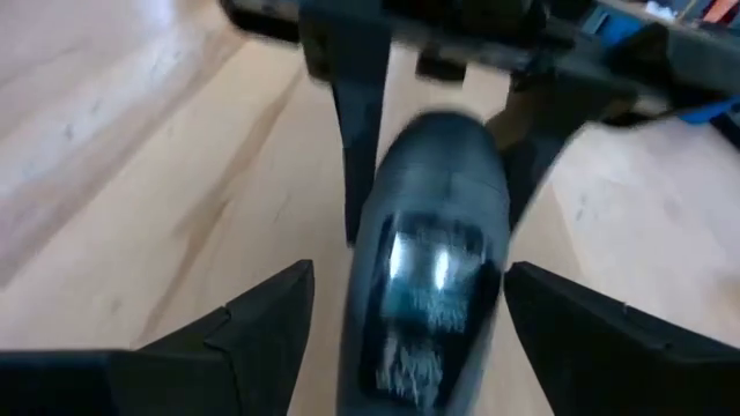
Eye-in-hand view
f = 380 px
(1) How far back from the lens is the toiletry at (434, 260)?
Solution: 10.3 centimeters
(2) how far left-right is the toiletry at (434, 260) relative to the hand
Solution: right by 0.7 centimeters
(3) To aim straight at the toiletry at (434, 260), how far up or down in the gripper's frame should the gripper travel?
Solution: up by 0.7 centimeters
